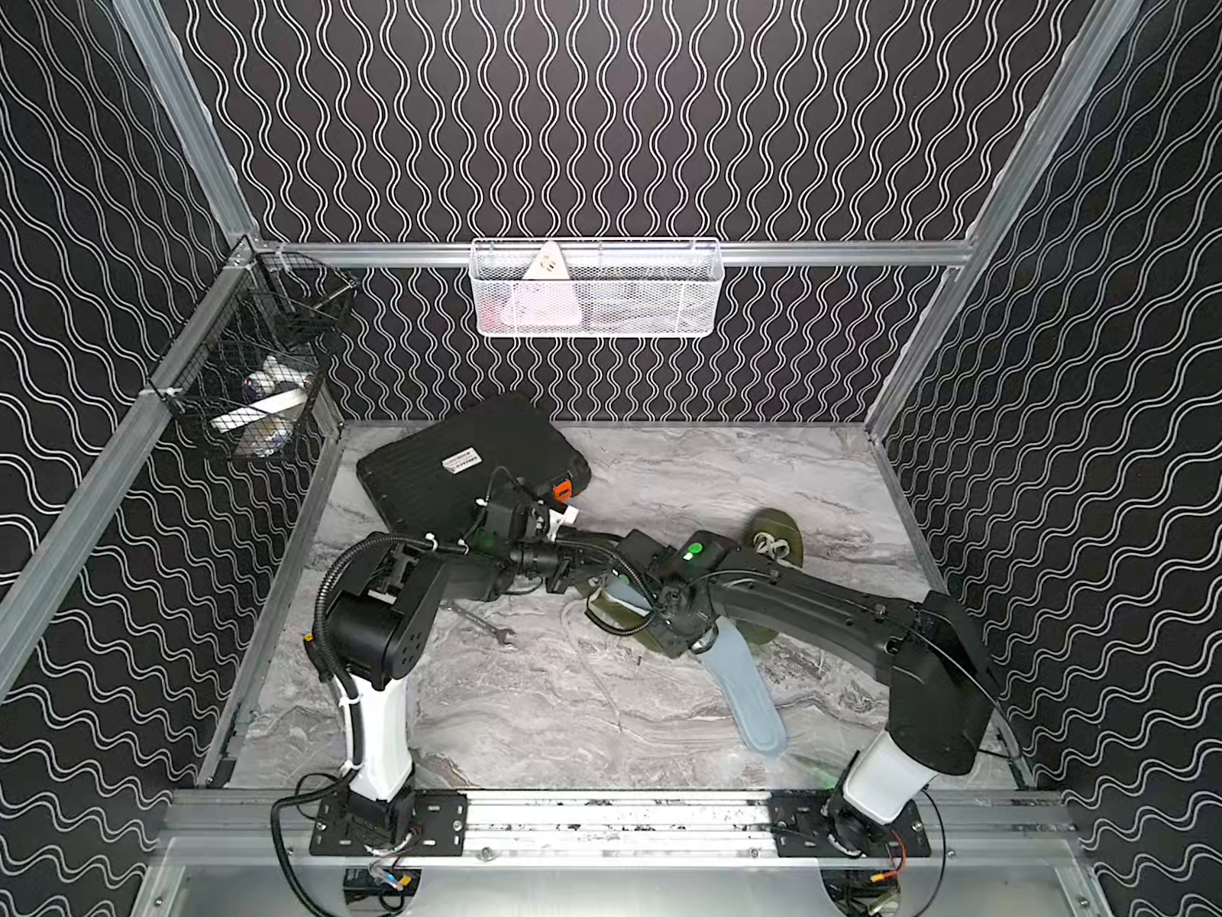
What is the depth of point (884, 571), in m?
1.007
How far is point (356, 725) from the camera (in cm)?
57.5
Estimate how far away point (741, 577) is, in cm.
56.1
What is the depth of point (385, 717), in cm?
58.4
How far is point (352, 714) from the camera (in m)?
0.564
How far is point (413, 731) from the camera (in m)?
0.839
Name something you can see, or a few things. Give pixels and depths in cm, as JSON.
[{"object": "black plastic tool case", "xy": [438, 477], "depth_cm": 105.8}, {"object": "silver combination wrench", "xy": [502, 633], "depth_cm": 93.1}]
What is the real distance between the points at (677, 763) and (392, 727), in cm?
42.0
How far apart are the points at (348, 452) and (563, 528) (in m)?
0.571
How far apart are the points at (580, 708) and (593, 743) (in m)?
0.054
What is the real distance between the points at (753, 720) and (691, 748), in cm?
10.2
